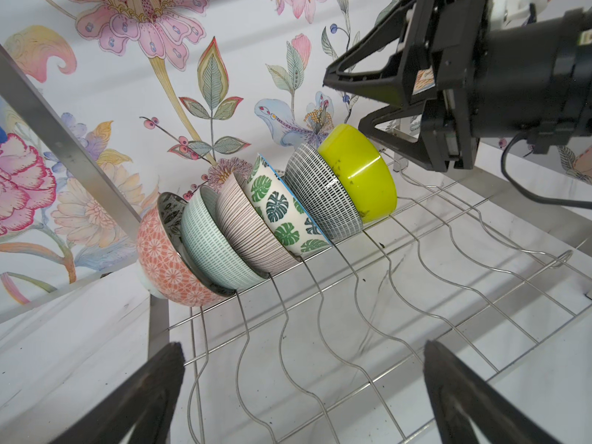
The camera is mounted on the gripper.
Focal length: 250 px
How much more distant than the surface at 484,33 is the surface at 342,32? The depth of the surface at 342,32 exceeds that of the surface at 484,33 by 0.250m.
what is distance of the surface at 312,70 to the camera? The surface at 312,70 lies at roughly 0.406m from the camera.
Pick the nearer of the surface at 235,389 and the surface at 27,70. Of the two, the surface at 235,389 and the surface at 27,70, the one nearest the camera is the surface at 235,389.
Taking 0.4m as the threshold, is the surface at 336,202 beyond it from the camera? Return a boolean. False
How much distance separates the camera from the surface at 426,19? The picture puts the surface at 426,19 at a depth of 0.131m.
